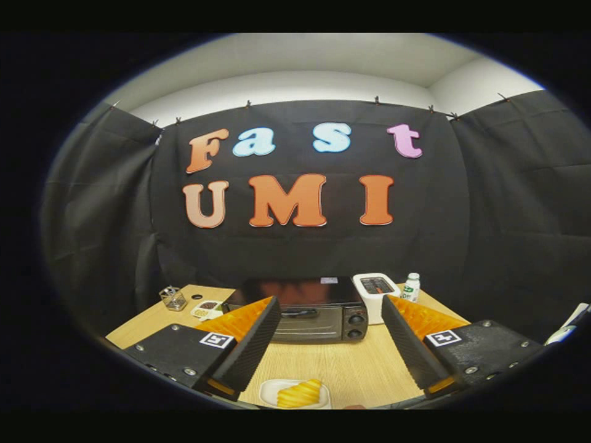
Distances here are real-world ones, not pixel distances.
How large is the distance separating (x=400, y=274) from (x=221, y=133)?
4.463 feet

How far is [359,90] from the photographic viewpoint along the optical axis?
1.164 metres

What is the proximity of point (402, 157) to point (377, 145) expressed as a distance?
15.8 centimetres

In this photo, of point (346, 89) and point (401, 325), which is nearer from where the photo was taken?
point (401, 325)

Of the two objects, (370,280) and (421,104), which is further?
(421,104)

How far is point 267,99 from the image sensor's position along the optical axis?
1.212 m

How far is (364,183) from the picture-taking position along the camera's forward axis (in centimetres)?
90.7

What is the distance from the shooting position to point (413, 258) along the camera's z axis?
860mm

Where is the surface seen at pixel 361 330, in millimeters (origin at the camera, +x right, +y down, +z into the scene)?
(169, 354, 456)

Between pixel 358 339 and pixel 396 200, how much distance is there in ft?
2.447

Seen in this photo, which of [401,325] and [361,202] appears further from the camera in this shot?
[361,202]

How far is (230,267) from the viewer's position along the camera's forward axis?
1.005 meters

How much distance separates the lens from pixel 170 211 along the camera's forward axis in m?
1.044

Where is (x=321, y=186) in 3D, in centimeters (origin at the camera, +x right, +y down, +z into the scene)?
(12.2, -19.6, 93.7)

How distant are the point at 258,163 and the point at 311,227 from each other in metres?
0.469

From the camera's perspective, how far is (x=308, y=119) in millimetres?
965

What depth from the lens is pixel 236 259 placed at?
100.0 cm

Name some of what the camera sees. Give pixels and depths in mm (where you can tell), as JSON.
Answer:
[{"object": "dark bar handle", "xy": [299, 313], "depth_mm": 474}, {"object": "white box-shaped appliance", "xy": [376, 296], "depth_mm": 540}, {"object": "small white bottle", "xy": [412, 287], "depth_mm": 514}, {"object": "small white plate", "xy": [269, 392]}, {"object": "light wooden tabletop", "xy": [339, 370], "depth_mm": 345}, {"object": "clear glass holder", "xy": [173, 297]}]
